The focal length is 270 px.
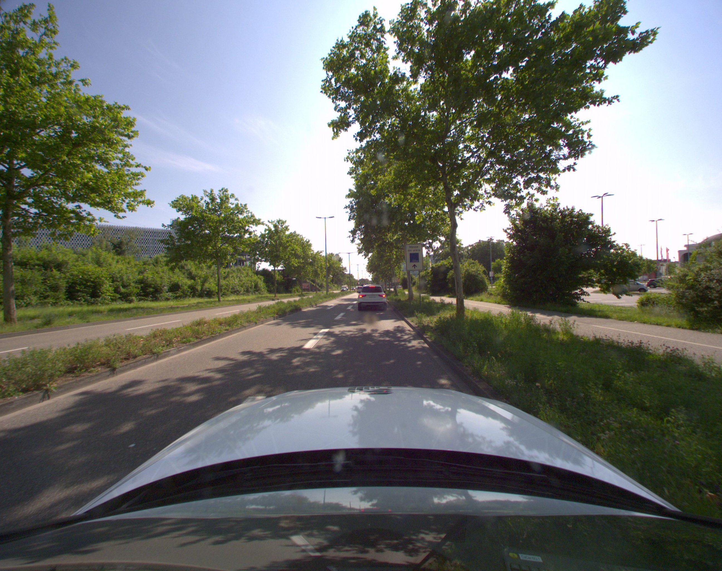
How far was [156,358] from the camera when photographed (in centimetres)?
576

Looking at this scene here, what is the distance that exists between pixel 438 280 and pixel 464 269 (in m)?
10.9

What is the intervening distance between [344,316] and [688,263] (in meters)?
13.1

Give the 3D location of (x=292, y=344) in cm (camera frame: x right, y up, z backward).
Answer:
(-194, -158, -711)

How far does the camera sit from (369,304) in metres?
16.2

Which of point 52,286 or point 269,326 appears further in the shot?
point 52,286

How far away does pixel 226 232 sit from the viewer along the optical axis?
2504 cm

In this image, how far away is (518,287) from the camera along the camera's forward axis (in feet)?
57.4

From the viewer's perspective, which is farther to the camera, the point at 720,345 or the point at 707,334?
the point at 707,334

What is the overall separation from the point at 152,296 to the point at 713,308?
1671 inches

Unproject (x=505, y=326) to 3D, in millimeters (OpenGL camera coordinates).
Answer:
(4212, -1265, -8165)

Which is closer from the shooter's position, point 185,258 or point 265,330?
point 265,330

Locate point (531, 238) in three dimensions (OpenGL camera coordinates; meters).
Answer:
(9.87, 2.65, -16.08)

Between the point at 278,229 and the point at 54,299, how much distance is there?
23705mm

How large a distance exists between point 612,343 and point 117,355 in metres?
10.3

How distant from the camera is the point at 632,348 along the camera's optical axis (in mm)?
5351

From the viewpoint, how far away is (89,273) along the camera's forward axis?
24595 mm

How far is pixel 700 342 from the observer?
627 cm

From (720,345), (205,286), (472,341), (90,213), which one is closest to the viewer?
(472,341)

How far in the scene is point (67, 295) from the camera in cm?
2346

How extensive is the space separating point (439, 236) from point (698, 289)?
14.7 meters

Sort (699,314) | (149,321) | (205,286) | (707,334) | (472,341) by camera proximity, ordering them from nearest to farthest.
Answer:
1. (472,341)
2. (707,334)
3. (699,314)
4. (149,321)
5. (205,286)

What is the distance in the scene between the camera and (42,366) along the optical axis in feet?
13.4
